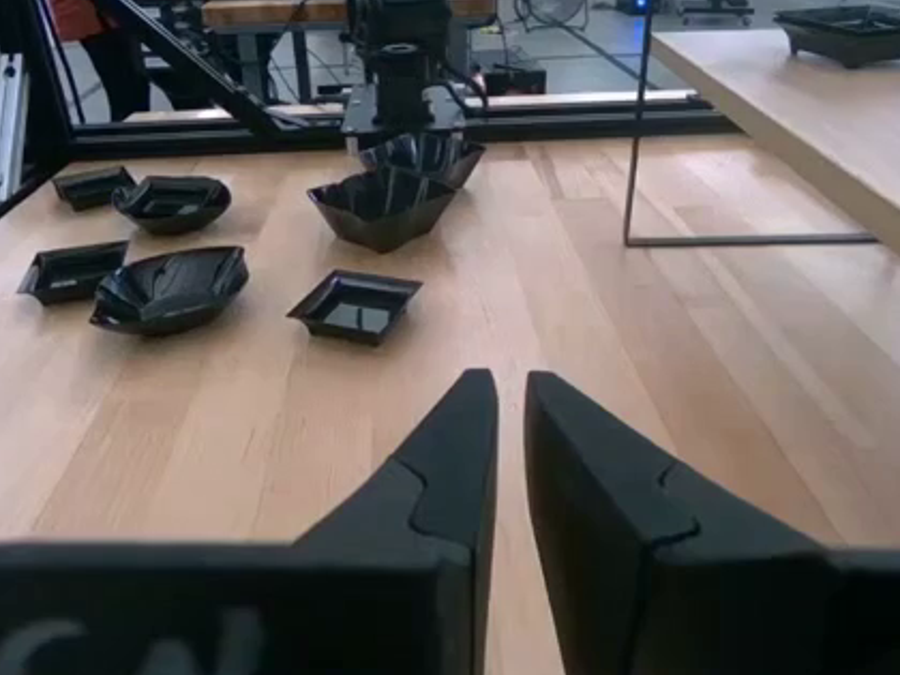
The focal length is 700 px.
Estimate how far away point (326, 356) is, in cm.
39.5
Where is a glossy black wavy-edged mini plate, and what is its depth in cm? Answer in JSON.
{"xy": [161, 296], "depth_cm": 42.4}
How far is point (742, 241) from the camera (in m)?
0.51
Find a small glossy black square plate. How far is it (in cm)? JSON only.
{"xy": [352, 309], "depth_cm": 42.9}
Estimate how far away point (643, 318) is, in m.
0.43
